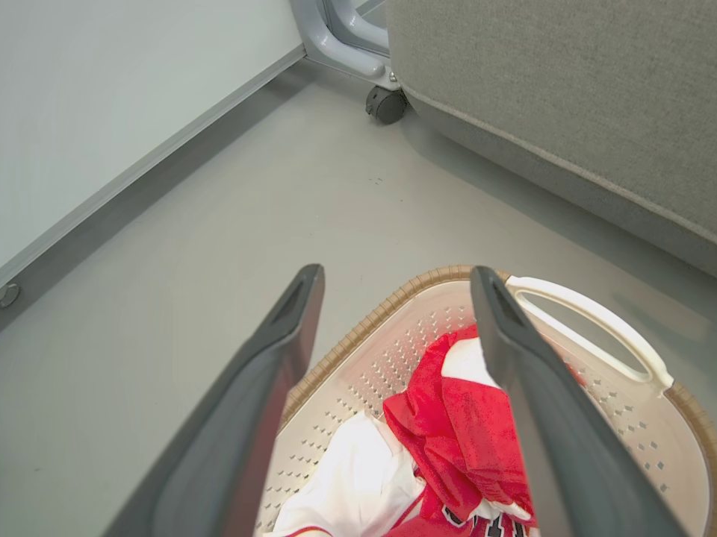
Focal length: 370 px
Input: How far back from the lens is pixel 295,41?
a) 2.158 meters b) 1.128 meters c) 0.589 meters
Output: c)
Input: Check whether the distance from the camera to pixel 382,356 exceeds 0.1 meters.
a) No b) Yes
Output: b)
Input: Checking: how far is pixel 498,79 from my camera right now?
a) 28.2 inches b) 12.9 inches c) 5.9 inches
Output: b)
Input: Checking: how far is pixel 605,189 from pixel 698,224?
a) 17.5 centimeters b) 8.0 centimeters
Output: b)
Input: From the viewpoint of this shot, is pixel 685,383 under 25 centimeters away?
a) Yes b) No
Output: b)
